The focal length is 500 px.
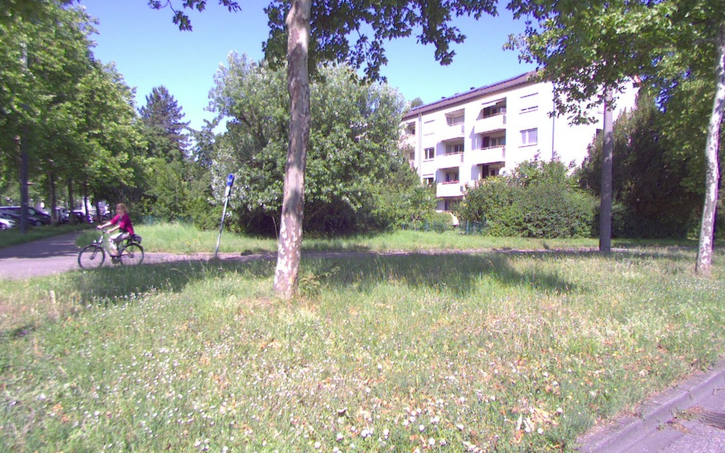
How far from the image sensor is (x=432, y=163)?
53391mm

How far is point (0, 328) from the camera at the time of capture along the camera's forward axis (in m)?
5.91

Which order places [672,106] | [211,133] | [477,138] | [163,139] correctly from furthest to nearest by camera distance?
[163,139] → [477,138] → [211,133] → [672,106]

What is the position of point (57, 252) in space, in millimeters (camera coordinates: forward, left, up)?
(17878, 10924, -915)

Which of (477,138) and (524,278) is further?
(477,138)

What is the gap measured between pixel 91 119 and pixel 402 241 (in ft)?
76.6

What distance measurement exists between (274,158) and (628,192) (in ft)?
81.4

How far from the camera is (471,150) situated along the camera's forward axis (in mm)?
48198

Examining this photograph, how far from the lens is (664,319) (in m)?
6.68

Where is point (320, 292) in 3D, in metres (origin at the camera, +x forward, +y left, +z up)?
(8.00, 0.68, -1.01)

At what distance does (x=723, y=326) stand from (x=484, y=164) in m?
41.9

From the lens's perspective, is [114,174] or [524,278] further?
[114,174]

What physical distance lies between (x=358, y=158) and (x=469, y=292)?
1539cm

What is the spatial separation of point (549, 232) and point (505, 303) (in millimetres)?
25805

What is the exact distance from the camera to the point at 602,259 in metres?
16.0

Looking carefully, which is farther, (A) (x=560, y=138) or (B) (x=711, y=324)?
(A) (x=560, y=138)

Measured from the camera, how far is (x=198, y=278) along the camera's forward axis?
1055cm

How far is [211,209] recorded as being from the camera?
30459 millimetres

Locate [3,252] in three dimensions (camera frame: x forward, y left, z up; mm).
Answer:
(18091, 13048, -908)

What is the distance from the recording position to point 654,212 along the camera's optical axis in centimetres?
3734

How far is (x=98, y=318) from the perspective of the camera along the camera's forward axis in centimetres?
619

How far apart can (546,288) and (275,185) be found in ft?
51.9

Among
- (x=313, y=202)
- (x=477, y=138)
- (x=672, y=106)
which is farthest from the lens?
(x=477, y=138)
